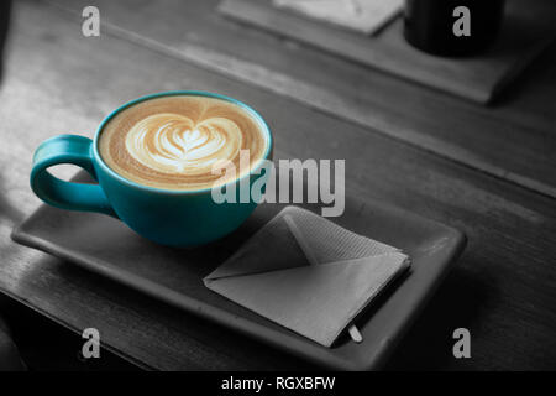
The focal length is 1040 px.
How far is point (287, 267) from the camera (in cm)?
56.8
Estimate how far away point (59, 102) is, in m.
0.74
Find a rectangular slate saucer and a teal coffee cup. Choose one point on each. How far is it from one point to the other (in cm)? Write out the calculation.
Rectangular slate saucer: at (194, 265), depth ≈ 57.5 cm
Teal coffee cup: at (142, 198), depth ≈ 54.2 cm
Offset across the image ≈ 4.4 cm
Depth offset = 57.5 - 54.2 = 3.3 cm
Distance = √(offset across the image² + depth offset²) = √(4.4² + 3.3²) = 5.5 cm
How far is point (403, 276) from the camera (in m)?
0.56
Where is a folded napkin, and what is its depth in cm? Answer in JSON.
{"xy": [308, 274], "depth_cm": 56.3}
